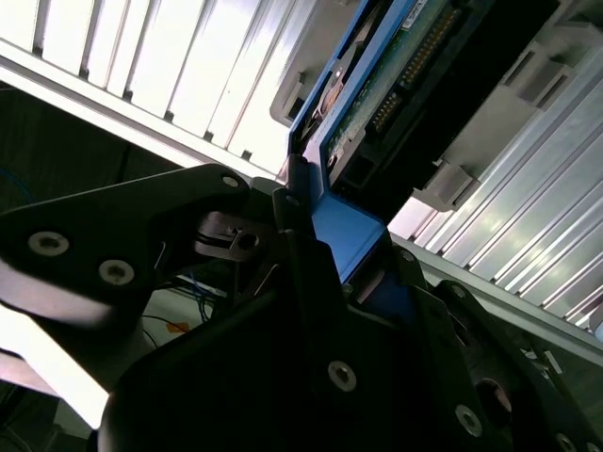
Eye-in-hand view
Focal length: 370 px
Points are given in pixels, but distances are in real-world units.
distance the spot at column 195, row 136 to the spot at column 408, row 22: 11 inches
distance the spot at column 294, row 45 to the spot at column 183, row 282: 44 inches
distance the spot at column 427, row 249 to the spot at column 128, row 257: 15 inches
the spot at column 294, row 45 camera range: 12 inches
